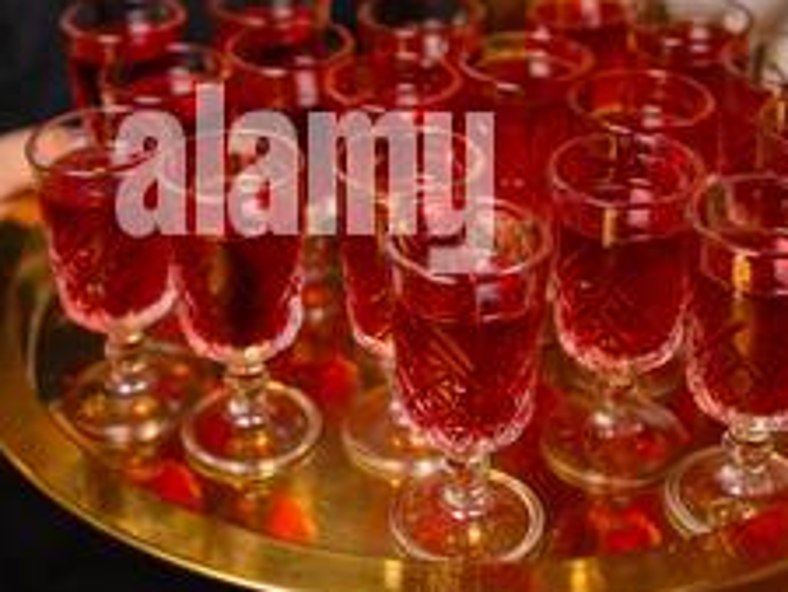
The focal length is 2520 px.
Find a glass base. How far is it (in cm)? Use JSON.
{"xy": [471, 527], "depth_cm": 92.6}
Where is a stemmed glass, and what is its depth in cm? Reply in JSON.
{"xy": [467, 373], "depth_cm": 90.7}
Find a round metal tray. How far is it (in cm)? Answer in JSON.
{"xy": [586, 537], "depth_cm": 92.1}
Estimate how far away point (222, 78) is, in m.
1.045
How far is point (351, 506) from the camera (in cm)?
93.9
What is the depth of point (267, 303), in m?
0.957
